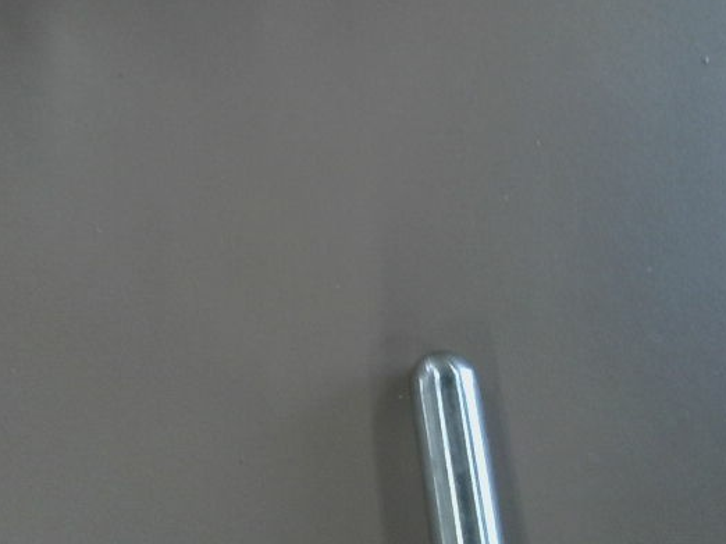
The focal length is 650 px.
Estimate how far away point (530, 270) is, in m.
0.250
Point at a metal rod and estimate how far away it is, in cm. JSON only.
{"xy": [463, 516], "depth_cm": 22.9}
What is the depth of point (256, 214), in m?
0.247
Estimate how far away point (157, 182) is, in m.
0.247
